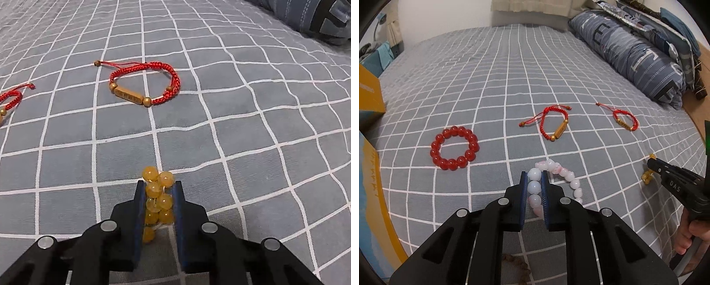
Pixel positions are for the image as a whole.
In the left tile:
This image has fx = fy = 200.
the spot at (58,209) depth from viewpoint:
12.5 cm.
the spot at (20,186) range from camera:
12.9 cm.
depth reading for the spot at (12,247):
10.2 cm.
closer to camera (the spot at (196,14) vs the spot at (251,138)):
The spot at (251,138).
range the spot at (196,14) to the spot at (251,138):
27.1 cm.
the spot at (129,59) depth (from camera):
21.7 cm.
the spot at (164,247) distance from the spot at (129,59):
19.5 cm.
